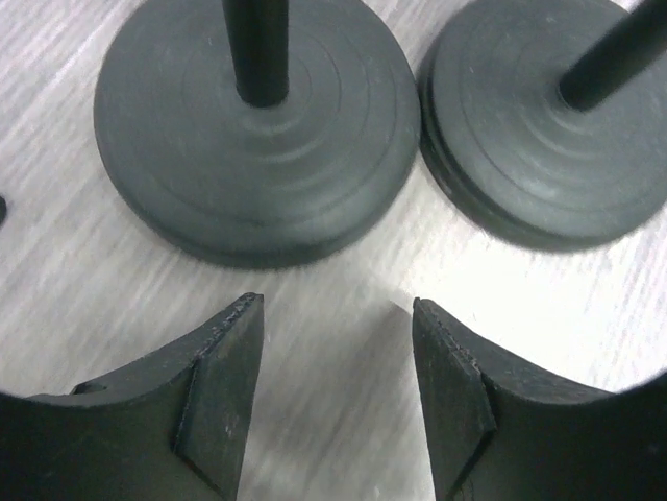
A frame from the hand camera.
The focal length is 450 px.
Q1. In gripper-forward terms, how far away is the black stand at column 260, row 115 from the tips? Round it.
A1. Around 2 inches forward.

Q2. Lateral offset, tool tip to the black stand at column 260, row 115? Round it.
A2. I'd say 1 inch to the left.

